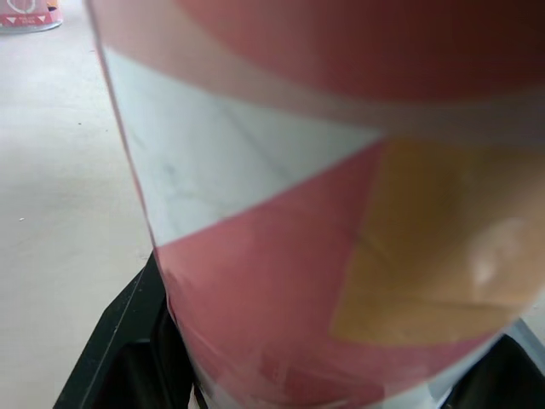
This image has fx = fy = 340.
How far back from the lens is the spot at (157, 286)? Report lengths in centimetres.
7.0 centimetres.

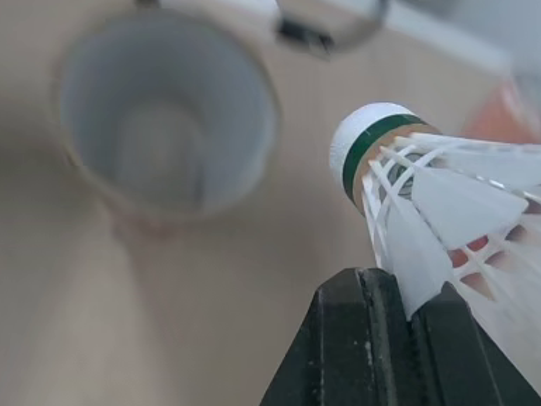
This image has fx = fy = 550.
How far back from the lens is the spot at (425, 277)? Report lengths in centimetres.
8.2 centimetres.

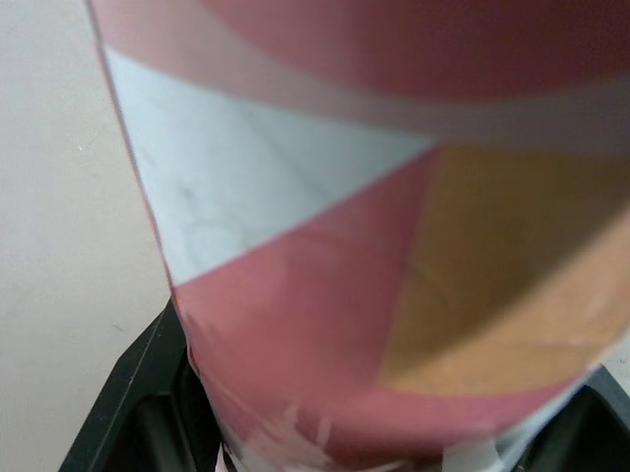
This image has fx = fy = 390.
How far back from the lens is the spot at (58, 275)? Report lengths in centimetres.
12.1 centimetres.

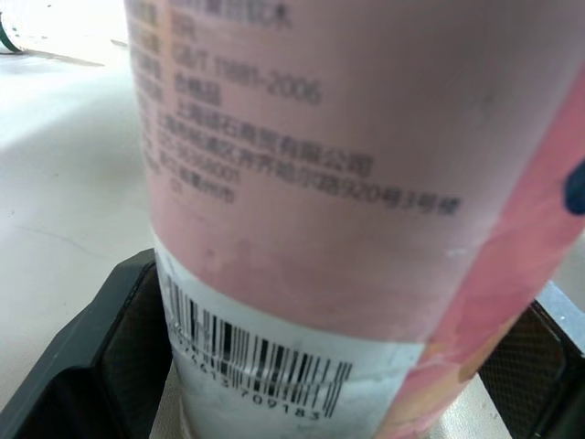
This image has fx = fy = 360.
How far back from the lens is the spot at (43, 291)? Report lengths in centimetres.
10.9 centimetres.

